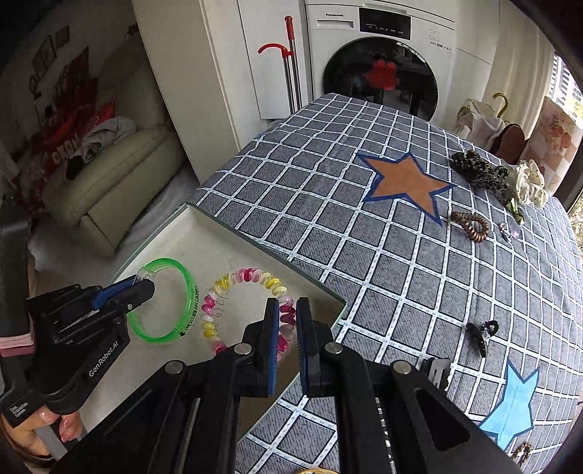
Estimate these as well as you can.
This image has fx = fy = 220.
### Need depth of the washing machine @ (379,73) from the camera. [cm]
60.7 cm

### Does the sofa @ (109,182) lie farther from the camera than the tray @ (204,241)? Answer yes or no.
Yes

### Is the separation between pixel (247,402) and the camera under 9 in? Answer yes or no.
Yes

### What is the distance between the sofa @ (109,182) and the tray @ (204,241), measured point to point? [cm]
73.8 cm

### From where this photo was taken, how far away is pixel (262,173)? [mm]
309 mm

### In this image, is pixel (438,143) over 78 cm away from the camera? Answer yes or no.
No

